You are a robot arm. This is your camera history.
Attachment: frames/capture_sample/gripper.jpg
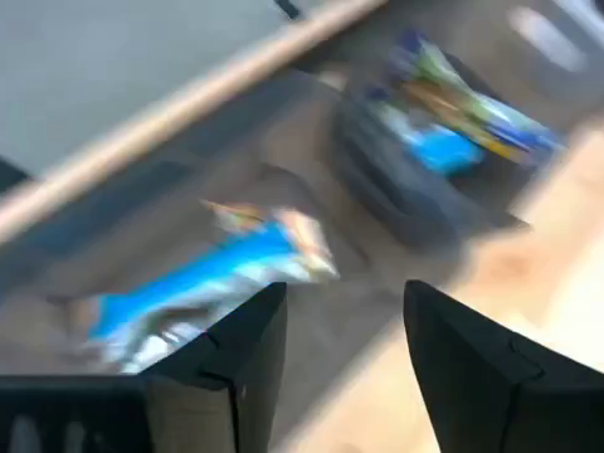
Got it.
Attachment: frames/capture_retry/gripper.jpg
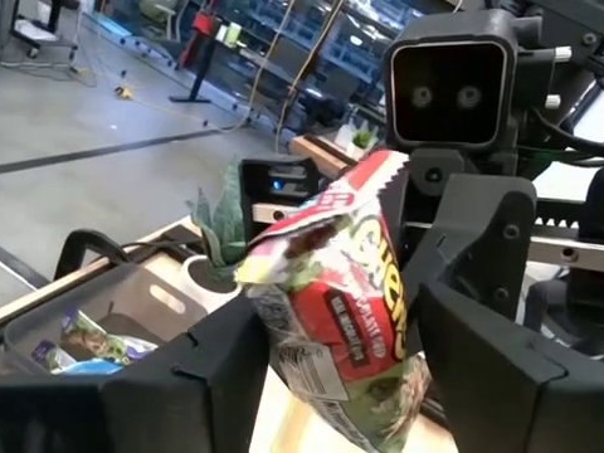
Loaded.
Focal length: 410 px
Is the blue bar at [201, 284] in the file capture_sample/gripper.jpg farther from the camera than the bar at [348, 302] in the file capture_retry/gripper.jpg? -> yes
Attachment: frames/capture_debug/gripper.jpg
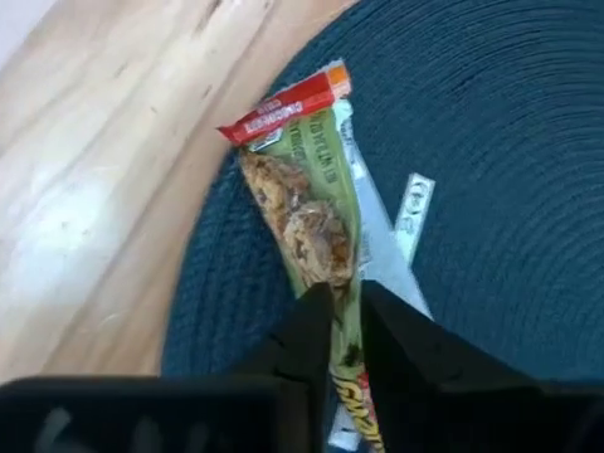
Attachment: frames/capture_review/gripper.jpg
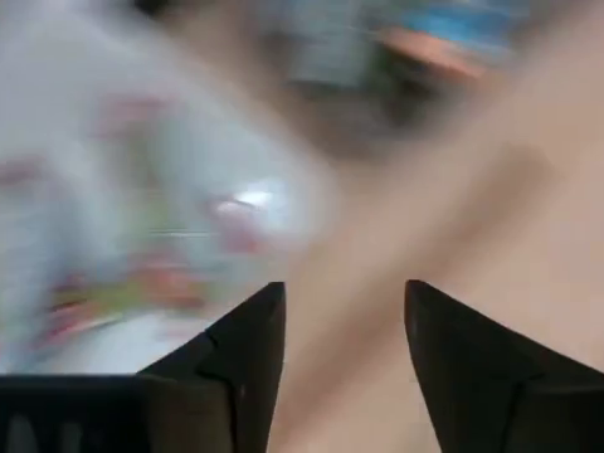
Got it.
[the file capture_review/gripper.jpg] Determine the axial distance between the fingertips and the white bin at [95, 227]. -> approx. 4.6 in
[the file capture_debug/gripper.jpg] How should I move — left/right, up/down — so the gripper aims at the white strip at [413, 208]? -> right 1.1 in, up 0.5 in
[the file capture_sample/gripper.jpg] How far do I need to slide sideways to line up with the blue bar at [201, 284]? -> left 2.5 in
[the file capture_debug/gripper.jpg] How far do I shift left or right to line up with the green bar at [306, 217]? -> left 0.5 in
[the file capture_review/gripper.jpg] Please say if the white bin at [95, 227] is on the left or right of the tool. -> left
